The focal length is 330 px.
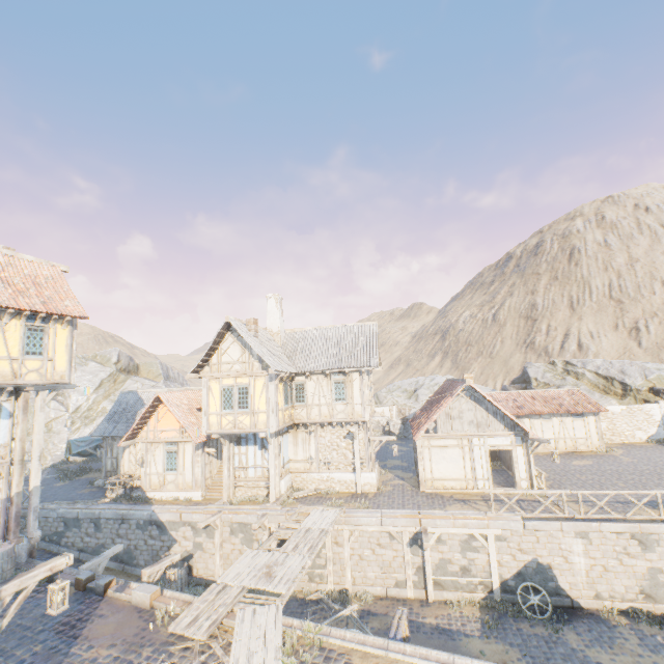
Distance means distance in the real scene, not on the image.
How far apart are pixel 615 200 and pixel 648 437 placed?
78.8 m

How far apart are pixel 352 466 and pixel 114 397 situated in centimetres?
3780

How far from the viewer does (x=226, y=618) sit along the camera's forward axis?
907cm

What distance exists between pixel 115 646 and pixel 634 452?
103 feet

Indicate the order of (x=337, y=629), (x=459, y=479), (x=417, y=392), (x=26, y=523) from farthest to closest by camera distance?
(x=417, y=392)
(x=459, y=479)
(x=26, y=523)
(x=337, y=629)

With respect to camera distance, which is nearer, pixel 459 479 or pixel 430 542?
pixel 430 542

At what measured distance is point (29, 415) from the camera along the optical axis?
127 feet

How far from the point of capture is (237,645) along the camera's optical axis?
815 cm

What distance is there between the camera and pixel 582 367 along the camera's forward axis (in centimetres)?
3469

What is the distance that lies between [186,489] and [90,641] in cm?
1112

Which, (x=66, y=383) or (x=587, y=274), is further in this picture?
(x=587, y=274)

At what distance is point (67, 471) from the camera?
90.4 ft

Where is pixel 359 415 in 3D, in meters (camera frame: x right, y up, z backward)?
(1.60, -4.85, -19.30)

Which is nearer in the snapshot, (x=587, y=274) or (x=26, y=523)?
(x=26, y=523)

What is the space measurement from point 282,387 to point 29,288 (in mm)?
12250

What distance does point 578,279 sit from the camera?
65.4 meters

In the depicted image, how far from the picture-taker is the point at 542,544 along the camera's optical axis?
14.1 m

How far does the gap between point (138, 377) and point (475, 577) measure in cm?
4641

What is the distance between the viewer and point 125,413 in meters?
24.6

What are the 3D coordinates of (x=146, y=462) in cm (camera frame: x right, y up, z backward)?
(-1130, -794, -2025)

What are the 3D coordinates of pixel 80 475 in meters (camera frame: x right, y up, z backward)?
(-20.07, -11.46, -26.48)

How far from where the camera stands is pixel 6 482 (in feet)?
42.6

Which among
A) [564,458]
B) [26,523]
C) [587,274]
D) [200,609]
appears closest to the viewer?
[200,609]
